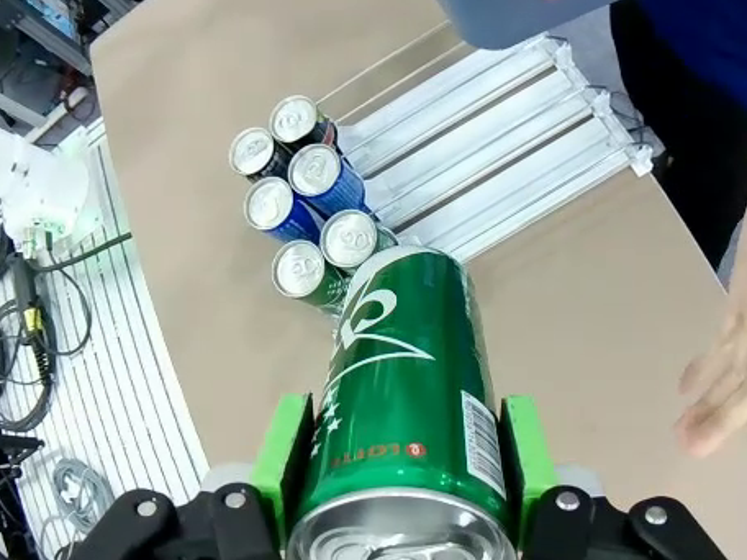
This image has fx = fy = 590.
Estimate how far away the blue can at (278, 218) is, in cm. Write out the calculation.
Actual size ≈ 4.5 cm
Opposite edges: (263, 232), (300, 199)
Size in pixels = √((300 - 263)² + (232 - 199)²) = 50 px
Distance = focal length × actual size / size in pixels = 590 × 4.5 / 50 = 53.1 cm
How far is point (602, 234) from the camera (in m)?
0.59
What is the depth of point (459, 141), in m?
0.65
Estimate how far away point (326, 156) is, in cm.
53.7
